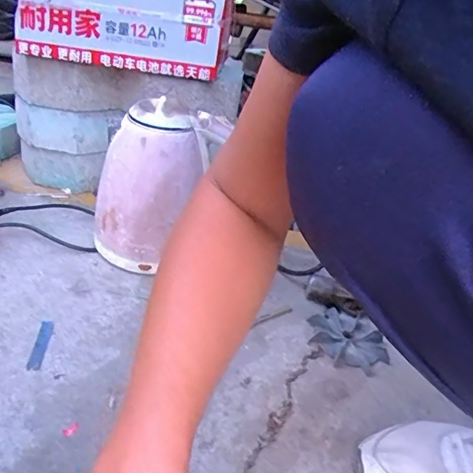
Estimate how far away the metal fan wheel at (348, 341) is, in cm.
56.8
